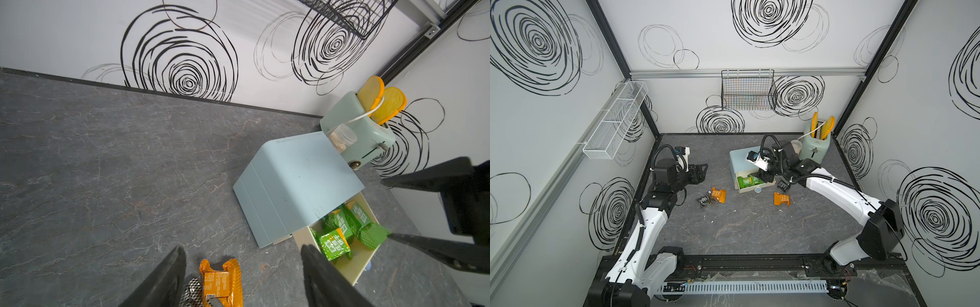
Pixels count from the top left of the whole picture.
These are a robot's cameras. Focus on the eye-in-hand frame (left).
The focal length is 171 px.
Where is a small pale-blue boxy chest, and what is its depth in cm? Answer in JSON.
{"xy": [299, 180], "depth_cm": 25.8}
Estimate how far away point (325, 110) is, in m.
0.834
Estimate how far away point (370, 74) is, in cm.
75.4
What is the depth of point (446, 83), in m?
0.582
